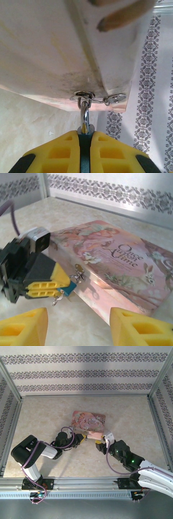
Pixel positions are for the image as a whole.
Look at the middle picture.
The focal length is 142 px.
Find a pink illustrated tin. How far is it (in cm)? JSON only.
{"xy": [120, 263], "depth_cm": 24.7}
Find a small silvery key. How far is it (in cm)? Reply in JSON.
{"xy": [57, 299], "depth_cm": 23.7}
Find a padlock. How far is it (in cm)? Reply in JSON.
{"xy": [70, 289], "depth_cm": 22.4}
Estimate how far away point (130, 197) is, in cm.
57.5
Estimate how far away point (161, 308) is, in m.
0.287
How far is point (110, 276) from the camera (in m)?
0.219
